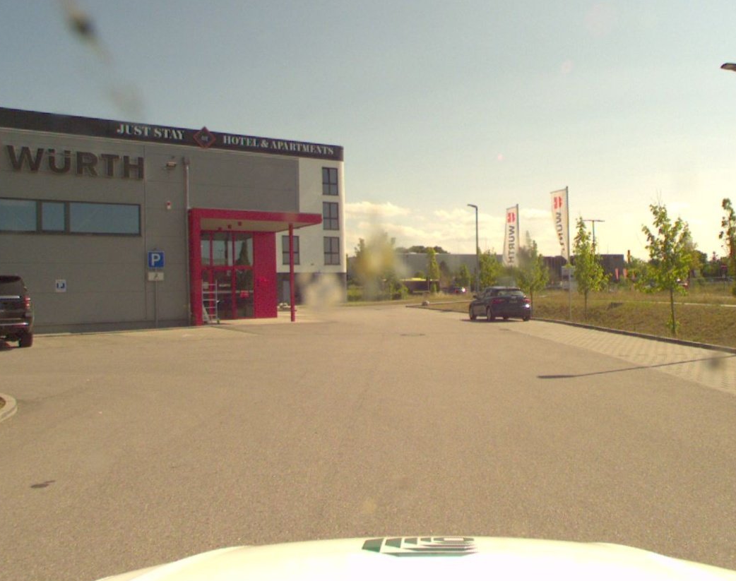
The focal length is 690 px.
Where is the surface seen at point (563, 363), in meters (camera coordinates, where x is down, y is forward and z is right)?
(1.32, 12.37, 3.62)

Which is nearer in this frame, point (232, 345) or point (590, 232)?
point (232, 345)

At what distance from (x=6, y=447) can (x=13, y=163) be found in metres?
19.2

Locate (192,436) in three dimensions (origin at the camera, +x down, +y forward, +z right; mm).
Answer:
(1450, 7050, -1737)

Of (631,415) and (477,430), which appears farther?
(631,415)

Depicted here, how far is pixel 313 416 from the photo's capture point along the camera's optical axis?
312 inches

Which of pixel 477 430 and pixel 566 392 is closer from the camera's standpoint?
pixel 477 430

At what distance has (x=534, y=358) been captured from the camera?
13.3 m

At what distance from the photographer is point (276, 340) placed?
19.2 meters

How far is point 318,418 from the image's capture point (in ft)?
25.6

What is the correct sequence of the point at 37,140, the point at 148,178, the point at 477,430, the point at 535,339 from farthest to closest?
the point at 148,178, the point at 37,140, the point at 535,339, the point at 477,430

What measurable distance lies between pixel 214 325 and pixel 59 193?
6.87m

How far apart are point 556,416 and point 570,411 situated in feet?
1.10

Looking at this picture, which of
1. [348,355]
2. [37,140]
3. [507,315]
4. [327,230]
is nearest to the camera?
[348,355]

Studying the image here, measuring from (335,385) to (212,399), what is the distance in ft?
6.29

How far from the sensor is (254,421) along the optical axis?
7.87 metres

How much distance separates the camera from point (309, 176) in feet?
204

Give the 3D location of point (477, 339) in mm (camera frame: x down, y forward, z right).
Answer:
(1305, 18438, 3051)

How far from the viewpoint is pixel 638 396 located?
28.3 feet

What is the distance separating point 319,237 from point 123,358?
4757cm

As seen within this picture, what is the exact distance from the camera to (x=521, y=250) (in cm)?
3969

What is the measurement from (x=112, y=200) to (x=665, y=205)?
20.5 metres

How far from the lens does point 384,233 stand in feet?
221
